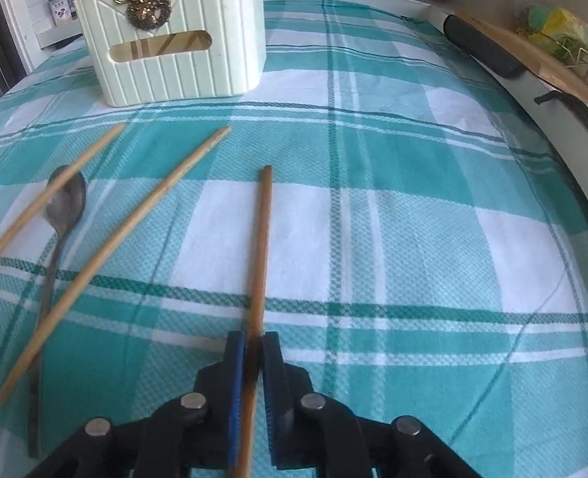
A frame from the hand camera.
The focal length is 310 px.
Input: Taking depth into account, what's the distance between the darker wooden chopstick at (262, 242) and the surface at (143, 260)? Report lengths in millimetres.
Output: 62
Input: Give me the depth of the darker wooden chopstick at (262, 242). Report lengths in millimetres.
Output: 154
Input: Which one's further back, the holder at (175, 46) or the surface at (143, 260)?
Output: holder at (175, 46)
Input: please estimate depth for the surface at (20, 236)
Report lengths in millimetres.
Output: 148
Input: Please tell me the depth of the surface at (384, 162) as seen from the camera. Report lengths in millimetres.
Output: 199
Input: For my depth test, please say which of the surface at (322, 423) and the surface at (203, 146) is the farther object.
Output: surface at (203, 146)
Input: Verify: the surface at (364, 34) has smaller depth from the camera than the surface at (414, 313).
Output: No.
